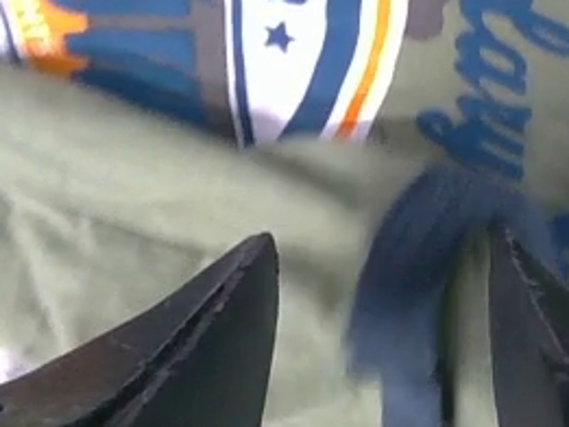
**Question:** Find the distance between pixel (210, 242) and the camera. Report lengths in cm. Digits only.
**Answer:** 20.6

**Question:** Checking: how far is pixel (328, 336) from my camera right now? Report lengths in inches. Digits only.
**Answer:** 7.6

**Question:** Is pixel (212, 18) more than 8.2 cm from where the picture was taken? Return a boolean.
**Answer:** true

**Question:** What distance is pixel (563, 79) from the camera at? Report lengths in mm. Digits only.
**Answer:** 159

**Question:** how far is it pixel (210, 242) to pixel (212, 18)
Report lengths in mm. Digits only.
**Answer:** 54

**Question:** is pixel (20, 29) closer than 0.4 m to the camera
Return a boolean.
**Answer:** true

